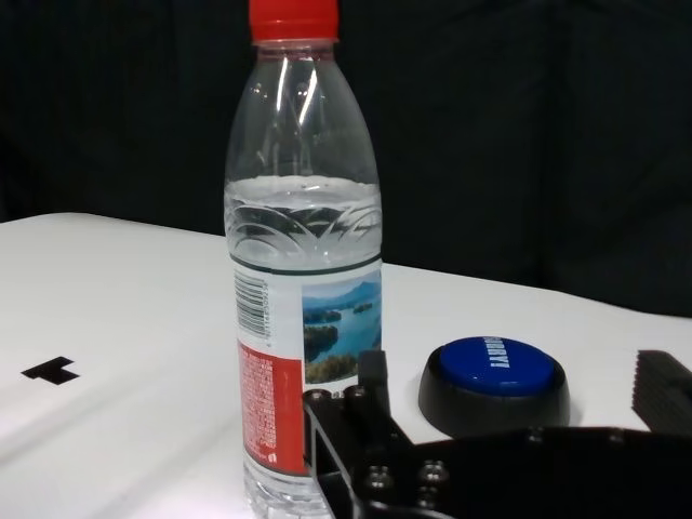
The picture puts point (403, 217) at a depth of 64.9 cm.
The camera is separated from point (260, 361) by 26.1 cm.
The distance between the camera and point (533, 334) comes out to 50.8 cm.
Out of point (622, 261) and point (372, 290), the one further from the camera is point (622, 261).
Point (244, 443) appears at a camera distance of 29.0 cm.
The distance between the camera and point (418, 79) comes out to 58.8 cm.
